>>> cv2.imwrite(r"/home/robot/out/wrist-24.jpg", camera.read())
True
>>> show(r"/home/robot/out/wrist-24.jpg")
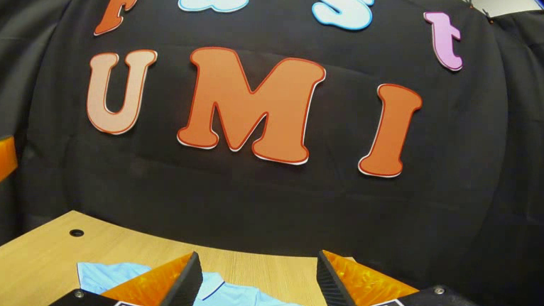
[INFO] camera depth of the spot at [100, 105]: 0.568 m
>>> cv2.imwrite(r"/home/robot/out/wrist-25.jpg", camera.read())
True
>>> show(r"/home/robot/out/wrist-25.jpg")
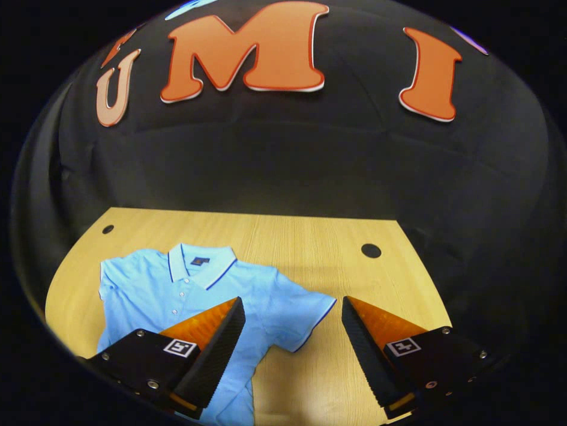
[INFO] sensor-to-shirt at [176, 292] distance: 0.294 m
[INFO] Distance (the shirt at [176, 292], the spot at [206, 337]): 0.280 m
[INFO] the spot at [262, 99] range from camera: 0.311 m
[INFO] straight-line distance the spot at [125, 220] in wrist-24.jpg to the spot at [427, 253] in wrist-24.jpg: 1.044 m
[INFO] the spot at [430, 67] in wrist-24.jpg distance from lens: 0.586 m
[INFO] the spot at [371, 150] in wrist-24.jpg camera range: 0.596 m
